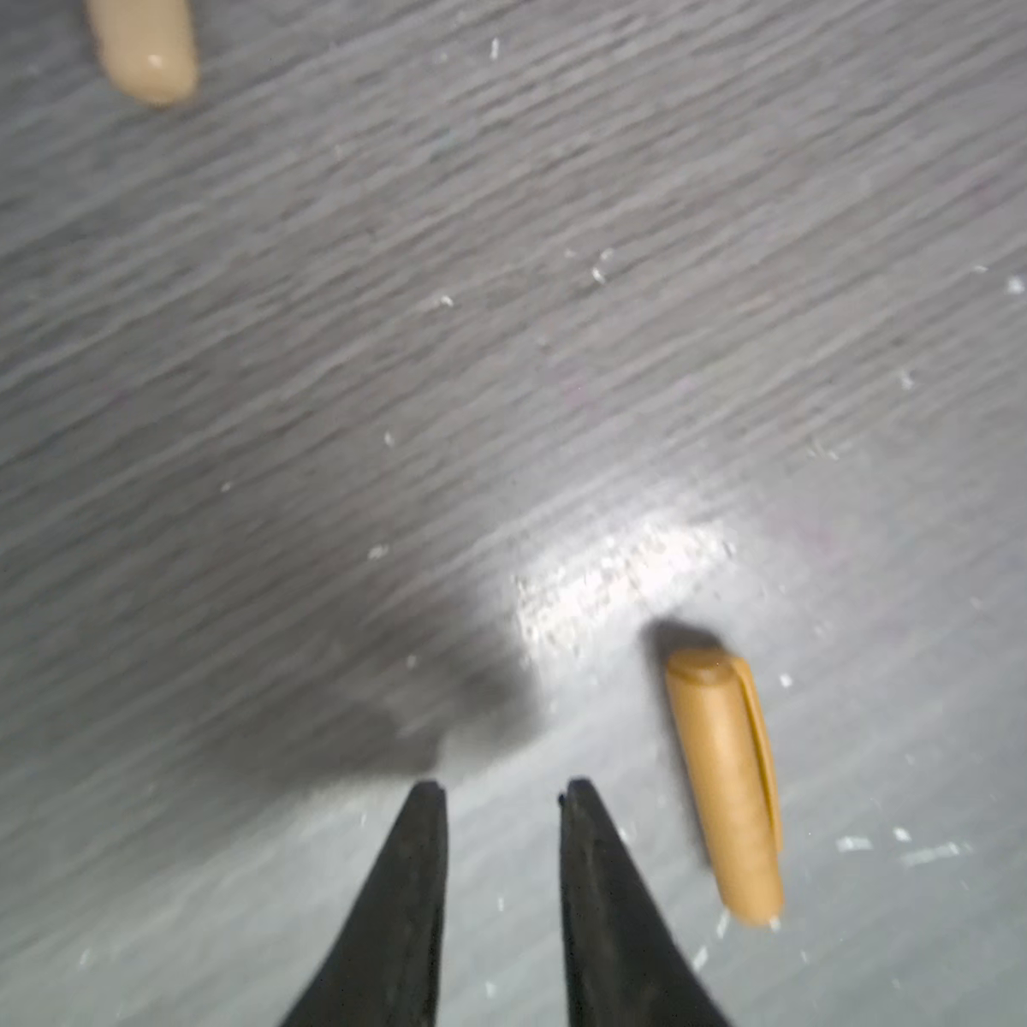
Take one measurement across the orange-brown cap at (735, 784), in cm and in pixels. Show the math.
Actual size ≈ 1.7 cm
Edges: (692, 795), (776, 774)
Size in pixels = √((776 - 692)² + (795 - 774)²) = 87 px
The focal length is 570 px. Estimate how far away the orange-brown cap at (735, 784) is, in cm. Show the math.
Distance from the camera = focal length · actual size / size in pixels = 570 · 1.7 / 87 = 11.1 cm
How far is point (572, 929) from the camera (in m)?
0.088
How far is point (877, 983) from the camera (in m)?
0.151
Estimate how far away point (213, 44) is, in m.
0.072
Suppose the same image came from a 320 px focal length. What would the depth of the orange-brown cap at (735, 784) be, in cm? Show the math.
Distance from the camera = focal length · actual size / size in pixels = 320 · 1.7 / 87 = 6.3 cm
